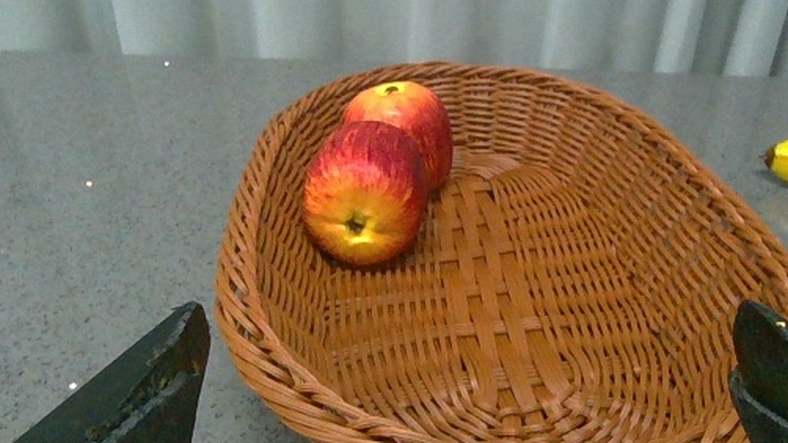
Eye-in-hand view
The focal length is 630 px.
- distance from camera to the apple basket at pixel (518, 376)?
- Roughly 26.8 cm from the viewpoint.
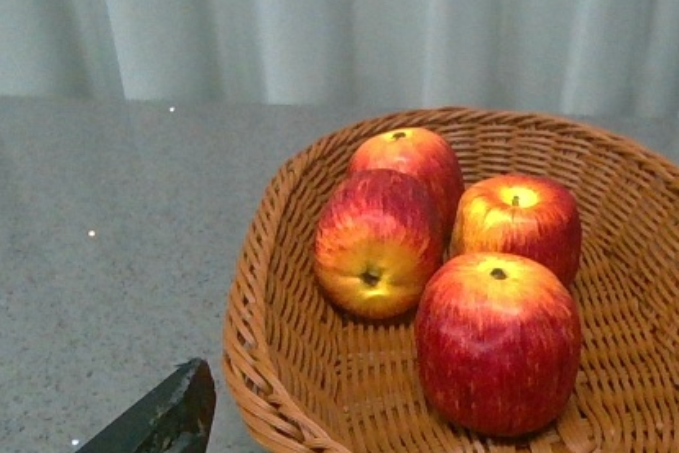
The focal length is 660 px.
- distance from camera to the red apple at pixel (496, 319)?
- Roughly 24.6 cm from the viewpoint.
